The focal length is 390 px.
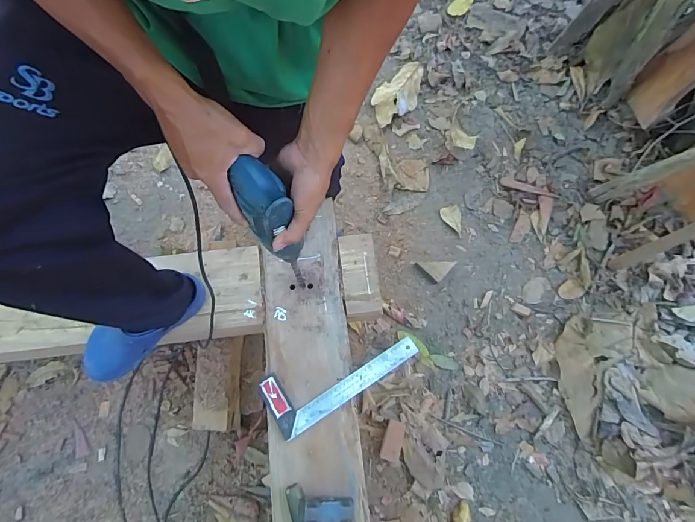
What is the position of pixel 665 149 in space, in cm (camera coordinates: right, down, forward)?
(98.2, -34.6, 123.4)

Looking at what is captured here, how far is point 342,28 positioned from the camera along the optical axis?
0.359 meters

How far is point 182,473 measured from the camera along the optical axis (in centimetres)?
101.4

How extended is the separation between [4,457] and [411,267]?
48.24 inches

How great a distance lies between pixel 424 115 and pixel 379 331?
765 millimetres

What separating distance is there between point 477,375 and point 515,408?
124 millimetres

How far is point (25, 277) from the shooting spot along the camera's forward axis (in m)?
0.447

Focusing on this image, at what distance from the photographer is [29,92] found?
0.366 m

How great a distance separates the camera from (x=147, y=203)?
49.36 inches

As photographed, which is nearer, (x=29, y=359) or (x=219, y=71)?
(x=219, y=71)

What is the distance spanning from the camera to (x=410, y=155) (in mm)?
1333

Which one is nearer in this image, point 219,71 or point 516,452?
point 219,71

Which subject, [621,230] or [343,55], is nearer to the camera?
[343,55]

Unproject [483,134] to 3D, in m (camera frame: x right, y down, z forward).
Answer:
(0.462, -0.432, 1.346)

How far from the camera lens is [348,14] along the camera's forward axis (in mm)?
350

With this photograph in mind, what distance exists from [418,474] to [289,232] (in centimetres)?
82.7

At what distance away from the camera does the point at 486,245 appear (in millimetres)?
1238

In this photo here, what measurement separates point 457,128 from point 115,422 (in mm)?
1374

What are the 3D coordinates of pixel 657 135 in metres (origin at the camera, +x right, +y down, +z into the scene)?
(0.982, -0.399, 1.266)

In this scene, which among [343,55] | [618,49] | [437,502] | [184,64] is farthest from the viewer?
[618,49]

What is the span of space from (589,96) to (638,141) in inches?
8.86

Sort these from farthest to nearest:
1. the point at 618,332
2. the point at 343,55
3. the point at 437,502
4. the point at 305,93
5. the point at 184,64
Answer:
the point at 618,332, the point at 437,502, the point at 305,93, the point at 184,64, the point at 343,55

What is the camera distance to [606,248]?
1.212 meters
